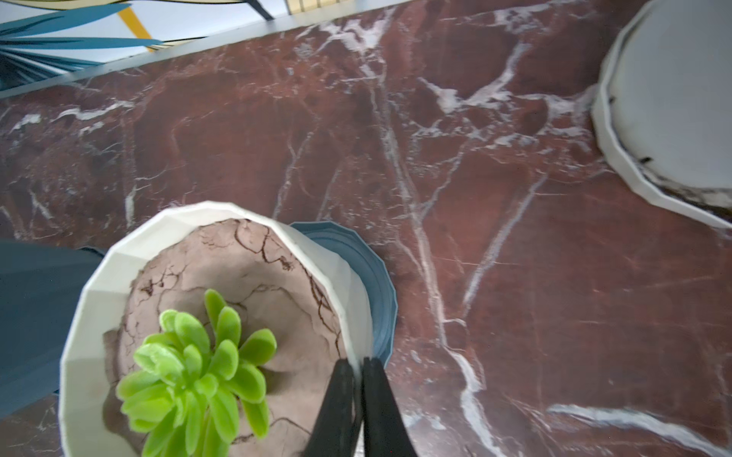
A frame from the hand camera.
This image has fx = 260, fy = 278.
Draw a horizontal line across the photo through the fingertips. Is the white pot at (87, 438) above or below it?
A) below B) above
A
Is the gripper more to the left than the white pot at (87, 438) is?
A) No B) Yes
A
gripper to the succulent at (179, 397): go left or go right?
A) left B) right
A
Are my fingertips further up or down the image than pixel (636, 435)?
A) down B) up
B
